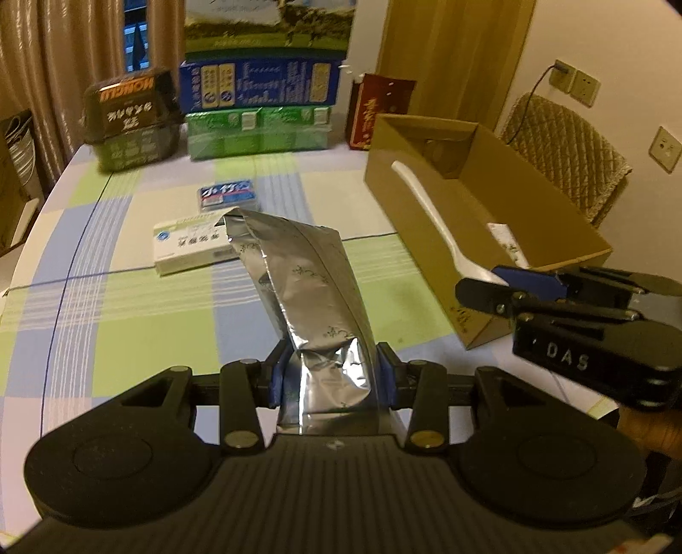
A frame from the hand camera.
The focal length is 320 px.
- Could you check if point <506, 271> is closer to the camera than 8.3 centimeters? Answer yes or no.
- No
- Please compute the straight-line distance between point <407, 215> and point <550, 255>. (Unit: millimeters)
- Approximately 235 millimeters
